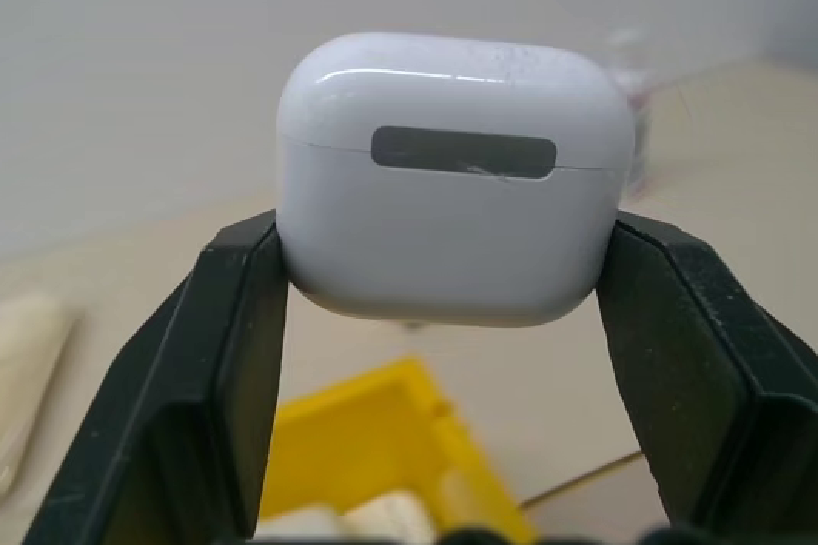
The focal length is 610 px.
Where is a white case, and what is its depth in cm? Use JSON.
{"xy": [453, 168], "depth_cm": 8.1}
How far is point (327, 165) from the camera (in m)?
0.081
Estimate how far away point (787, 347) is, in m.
0.062
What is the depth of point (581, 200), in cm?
8.2
